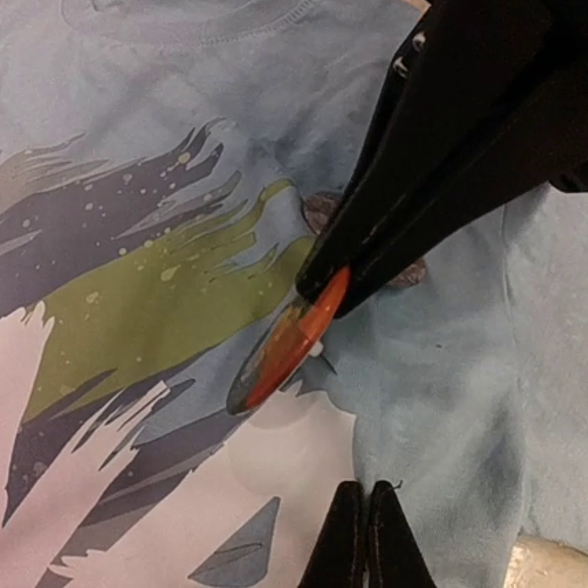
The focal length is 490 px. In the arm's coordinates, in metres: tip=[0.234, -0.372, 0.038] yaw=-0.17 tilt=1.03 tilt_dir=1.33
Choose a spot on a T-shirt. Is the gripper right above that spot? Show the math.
T-shirt: pixel (580, 385)
Where the gripper would land: (352, 506)
Gap right in the picture ≈ 0.073 m
Gap up in the picture ≈ 0.033 m
Picture right, in the arm's axes = (cos(yaw), sin(yaw)) = (cos(-0.17), sin(-0.17)) = (0.986, -0.169)
Picture up, in the arm's axes = (-sin(yaw), cos(yaw)) = (0.169, 0.986)
Move = gap right * picture right + gap up * picture up = 0.073 * (0.986, -0.169) + 0.033 * (0.169, 0.986) = (0.078, 0.020) m
Goal = tip + move = (0.234, -0.372) + (0.078, 0.020) = (0.312, -0.352) m
Distance to move = sqrt(0.078^2 + 0.020^2) = 0.081 m
Lined up (within 0.02 m)? 0.081 >= 0.02, so no
